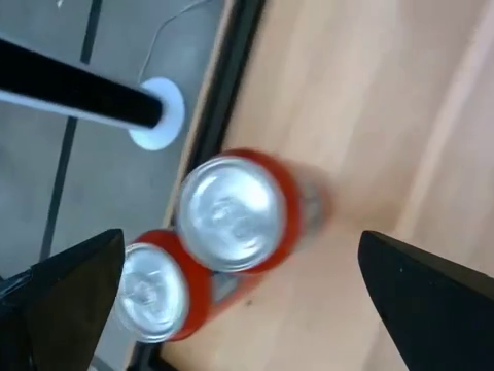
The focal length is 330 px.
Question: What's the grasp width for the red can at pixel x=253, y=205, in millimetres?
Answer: 62 millimetres.

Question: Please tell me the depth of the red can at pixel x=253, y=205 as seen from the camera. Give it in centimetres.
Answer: 15.2 centimetres.

